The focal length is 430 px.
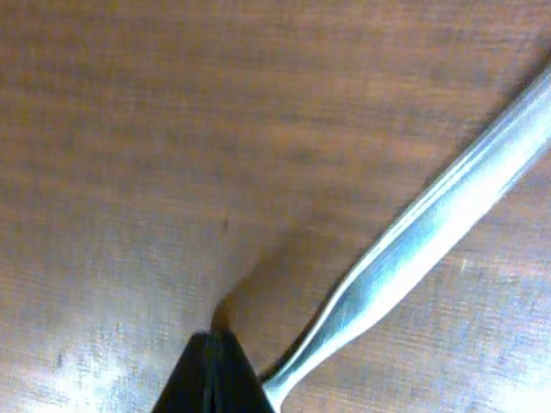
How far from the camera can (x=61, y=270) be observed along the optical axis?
0.10 metres

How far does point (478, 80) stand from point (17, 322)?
0.387 ft

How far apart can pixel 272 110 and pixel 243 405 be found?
5.4cm

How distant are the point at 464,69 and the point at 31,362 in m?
0.12

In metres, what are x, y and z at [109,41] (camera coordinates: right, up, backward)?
(-0.035, 0.035, -0.087)

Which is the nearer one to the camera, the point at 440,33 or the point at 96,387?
the point at 440,33

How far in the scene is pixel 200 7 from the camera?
0.08 m

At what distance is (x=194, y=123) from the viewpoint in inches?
3.48

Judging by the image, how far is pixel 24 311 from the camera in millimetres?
104

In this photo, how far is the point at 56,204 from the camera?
0.317ft

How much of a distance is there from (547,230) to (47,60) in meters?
0.11

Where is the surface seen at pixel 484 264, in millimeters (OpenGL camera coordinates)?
(39, -11, -86)

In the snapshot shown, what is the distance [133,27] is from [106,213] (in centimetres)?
4.1

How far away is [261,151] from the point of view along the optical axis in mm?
88

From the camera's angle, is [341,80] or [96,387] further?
[96,387]

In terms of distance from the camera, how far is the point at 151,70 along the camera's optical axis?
0.287 feet

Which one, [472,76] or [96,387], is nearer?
[472,76]

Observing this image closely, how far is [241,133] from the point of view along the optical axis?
0.09 meters

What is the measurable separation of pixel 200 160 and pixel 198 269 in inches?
0.95

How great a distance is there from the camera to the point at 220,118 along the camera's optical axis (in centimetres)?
8.7

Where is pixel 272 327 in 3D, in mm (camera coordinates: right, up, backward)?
(-1, -26, -95)
